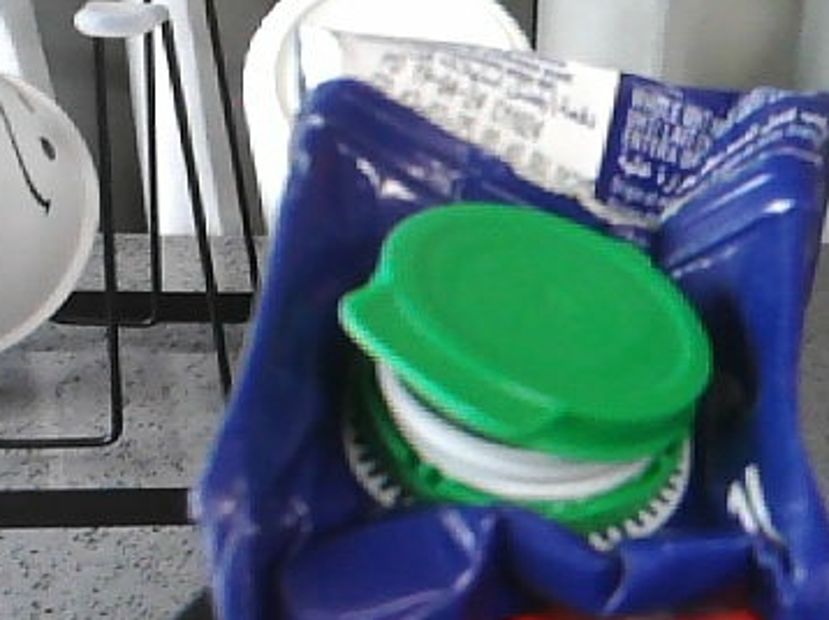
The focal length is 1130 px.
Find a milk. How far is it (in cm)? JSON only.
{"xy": [522, 535], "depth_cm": 7.9}
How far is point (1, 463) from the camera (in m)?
0.371
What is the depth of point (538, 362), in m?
0.083
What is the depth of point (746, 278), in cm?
9.5
